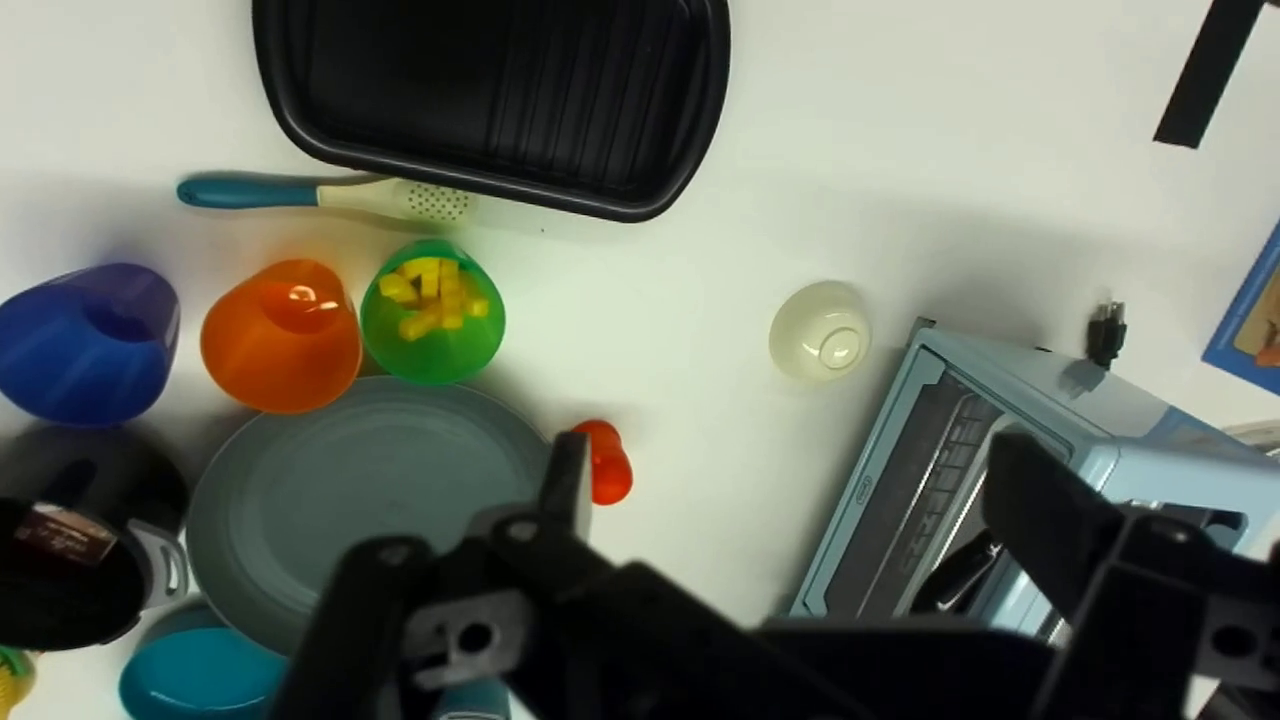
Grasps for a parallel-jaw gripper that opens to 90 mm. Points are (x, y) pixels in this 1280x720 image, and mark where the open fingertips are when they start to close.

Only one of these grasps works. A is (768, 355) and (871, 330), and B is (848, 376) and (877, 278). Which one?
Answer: A

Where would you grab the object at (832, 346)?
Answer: [[769, 336], [870, 315]]

